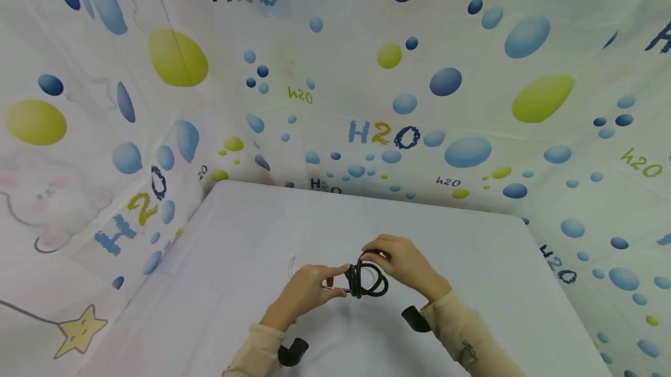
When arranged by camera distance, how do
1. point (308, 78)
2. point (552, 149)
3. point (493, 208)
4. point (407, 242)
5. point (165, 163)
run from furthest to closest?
1. point (493, 208)
2. point (552, 149)
3. point (308, 78)
4. point (165, 163)
5. point (407, 242)

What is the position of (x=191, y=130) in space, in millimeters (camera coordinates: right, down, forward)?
(-412, -174, 683)

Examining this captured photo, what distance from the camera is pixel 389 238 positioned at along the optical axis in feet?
1.310

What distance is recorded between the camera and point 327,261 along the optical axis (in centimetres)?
61.6

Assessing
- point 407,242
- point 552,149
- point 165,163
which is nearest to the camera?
point 407,242

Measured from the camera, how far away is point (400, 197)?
91.1 centimetres

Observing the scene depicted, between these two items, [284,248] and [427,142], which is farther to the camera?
[427,142]

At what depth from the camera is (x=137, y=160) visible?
1.437ft

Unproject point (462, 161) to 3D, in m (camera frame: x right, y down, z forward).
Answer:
(0.360, -0.087, 0.756)

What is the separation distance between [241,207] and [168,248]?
0.197 metres

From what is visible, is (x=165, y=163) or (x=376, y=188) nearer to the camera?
(x=165, y=163)

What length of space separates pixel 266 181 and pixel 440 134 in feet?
1.852

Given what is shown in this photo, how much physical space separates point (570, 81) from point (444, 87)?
267mm

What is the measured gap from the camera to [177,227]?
627 millimetres

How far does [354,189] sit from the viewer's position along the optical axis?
89.9 centimetres

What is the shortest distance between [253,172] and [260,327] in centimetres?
56.8

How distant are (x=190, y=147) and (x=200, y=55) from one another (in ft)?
0.834

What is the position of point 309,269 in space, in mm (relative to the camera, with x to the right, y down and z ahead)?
(-54, 148, 409)

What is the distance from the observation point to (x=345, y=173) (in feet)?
2.777

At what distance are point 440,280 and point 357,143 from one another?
0.482 m

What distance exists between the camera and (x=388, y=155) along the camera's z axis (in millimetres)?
768

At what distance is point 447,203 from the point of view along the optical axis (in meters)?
0.928

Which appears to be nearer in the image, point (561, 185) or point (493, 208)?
point (561, 185)
